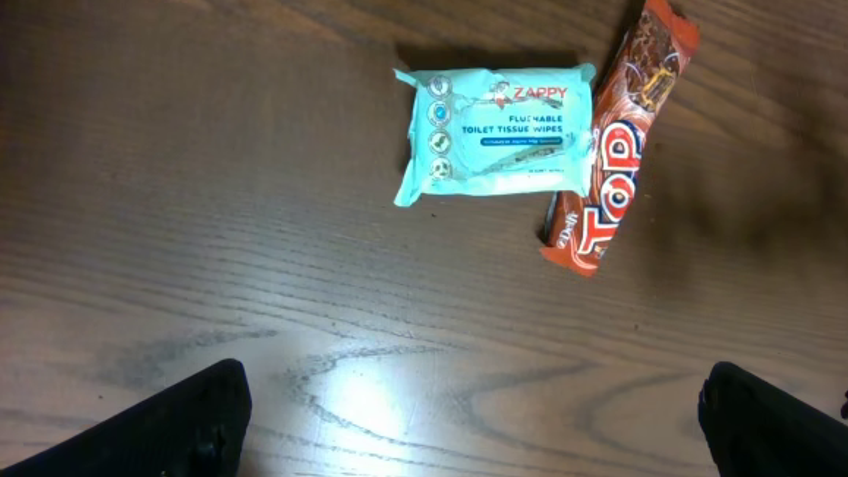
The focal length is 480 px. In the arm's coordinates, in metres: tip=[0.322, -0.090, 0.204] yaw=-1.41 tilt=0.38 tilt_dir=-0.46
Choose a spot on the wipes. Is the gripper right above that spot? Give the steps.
Wipes: pixel (491, 130)
Where the gripper would land: (393, 225)
Gap right in the picture ≈ 0.053 m
Gap up in the picture ≈ 0.058 m
Picture right, in the arm's axes = (cos(yaw), sin(yaw)) = (cos(-1.41), sin(-1.41)) = (0.160, -0.987)
Picture up, in the arm's axes = (-sin(yaw), cos(yaw)) = (0.987, 0.160)
Move = gap right × picture right + gap up × picture up = 0.053 × (0.160, -0.987) + 0.058 × (0.987, 0.160) = (0.066, -0.043) m
Goal = tip + move = (0.322, -0.090) + (0.066, -0.043) = (0.388, -0.133) m
Length of the move = √(0.066² + (-0.043)²) = 0.079 m
Lined up (within 0.02 m)? 0.079 ≥ 0.02, so no
